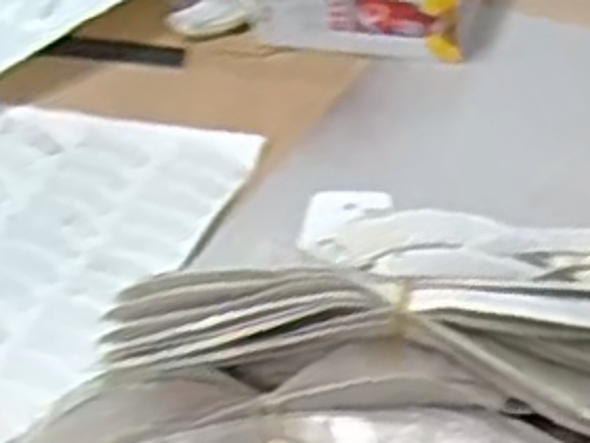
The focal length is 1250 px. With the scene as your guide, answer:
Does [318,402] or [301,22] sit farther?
[301,22]

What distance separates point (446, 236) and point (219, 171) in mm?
174

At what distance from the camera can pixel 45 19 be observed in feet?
3.012

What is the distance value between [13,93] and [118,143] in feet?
0.344

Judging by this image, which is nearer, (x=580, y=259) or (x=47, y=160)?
(x=580, y=259)

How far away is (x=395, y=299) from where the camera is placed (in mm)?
523

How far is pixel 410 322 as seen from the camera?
52.9cm

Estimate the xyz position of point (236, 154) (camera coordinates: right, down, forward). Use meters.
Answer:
(-0.037, -0.043, 0.813)

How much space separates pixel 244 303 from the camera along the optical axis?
54.7 centimetres

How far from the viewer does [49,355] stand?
0.708 metres

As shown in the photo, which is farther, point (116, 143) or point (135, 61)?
point (135, 61)

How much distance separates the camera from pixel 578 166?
2.612 feet

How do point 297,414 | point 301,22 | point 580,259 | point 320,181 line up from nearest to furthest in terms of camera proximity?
point 297,414 < point 580,259 < point 320,181 < point 301,22

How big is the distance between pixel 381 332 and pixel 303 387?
44mm

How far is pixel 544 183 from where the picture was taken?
793 mm

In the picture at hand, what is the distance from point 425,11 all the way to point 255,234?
212 millimetres

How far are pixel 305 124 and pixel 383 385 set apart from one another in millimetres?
326

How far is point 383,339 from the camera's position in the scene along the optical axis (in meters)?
0.534

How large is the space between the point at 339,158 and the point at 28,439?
314 mm

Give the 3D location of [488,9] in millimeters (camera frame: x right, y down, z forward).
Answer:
(143, -157, 916)

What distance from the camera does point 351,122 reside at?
83.1cm

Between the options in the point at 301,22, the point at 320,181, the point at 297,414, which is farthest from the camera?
the point at 301,22

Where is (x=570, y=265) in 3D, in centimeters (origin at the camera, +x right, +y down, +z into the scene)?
(14.5, 2.3, 65.1)
